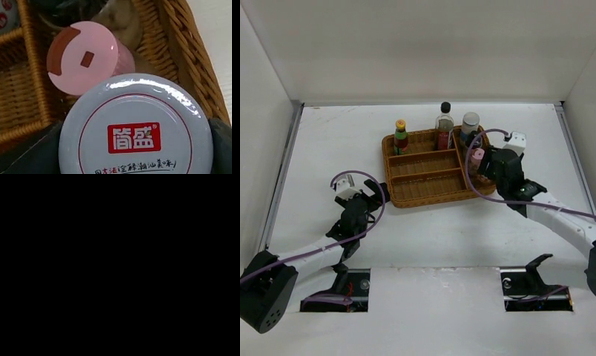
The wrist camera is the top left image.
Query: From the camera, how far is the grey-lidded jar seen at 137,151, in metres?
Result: 0.13 metres
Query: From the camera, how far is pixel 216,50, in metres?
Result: 0.30 metres
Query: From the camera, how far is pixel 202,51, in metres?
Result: 0.24 metres
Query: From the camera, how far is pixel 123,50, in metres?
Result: 0.20 metres
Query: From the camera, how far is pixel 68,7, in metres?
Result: 0.22 metres
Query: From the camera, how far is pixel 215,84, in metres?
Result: 0.23 metres
